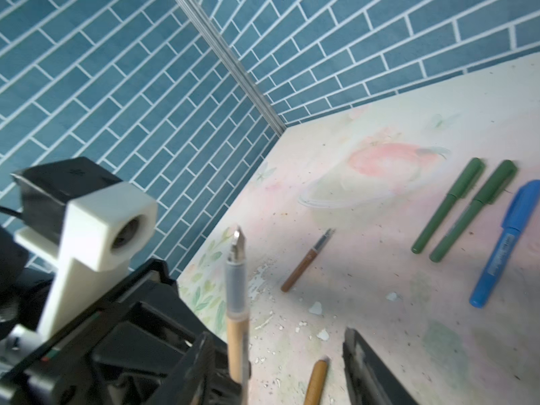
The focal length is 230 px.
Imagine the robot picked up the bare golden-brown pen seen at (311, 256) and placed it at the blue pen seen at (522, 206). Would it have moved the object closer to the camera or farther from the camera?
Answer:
closer
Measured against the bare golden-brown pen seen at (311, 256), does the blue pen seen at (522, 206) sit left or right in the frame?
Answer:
right
